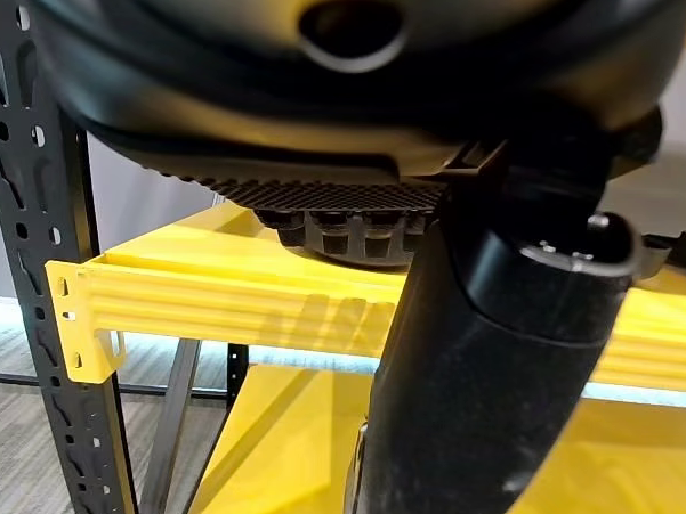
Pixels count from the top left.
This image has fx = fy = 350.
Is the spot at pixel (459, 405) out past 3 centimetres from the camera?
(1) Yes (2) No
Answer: (1) Yes
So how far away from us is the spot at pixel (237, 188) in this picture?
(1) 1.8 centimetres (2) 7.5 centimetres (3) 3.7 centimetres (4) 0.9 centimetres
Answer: (2) 7.5 centimetres
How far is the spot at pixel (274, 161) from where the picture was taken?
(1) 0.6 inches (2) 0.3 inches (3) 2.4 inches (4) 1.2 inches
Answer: (3) 2.4 inches
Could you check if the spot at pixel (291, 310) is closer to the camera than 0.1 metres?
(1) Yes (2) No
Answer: (2) No
